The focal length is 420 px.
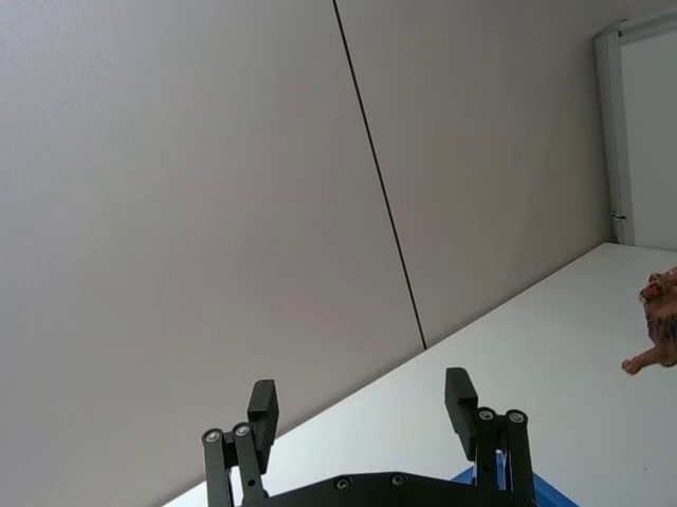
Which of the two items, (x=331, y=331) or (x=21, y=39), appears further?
(x=331, y=331)

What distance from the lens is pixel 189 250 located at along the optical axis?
453 millimetres

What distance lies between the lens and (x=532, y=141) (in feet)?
2.137

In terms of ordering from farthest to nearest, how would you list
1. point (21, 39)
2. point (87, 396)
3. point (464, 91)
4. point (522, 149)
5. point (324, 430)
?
point (522, 149) → point (464, 91) → point (324, 430) → point (87, 396) → point (21, 39)

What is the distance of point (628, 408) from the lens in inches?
16.32

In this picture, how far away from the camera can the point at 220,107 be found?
1.466 ft

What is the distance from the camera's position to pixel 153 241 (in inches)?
17.14

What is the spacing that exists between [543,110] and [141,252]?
612mm

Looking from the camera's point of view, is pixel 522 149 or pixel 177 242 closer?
pixel 177 242

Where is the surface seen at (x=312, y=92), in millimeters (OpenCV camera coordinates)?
(-33, -183, 490)

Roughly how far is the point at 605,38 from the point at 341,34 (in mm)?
443

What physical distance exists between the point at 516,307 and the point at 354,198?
12.72 inches

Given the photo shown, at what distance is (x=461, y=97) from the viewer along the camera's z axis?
1.909ft

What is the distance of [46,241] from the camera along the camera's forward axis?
1.289ft

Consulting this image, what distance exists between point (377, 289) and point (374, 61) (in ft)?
0.962

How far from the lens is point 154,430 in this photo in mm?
460

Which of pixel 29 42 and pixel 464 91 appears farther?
pixel 464 91

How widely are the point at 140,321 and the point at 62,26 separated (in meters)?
0.291

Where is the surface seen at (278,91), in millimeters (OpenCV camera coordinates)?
(-70, -177, 472)

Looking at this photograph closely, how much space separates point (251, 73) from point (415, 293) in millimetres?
356

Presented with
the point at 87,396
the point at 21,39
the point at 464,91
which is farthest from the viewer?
the point at 464,91

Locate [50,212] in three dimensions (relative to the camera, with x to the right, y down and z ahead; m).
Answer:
(-0.275, -0.033, 0.392)

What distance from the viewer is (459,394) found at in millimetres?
152
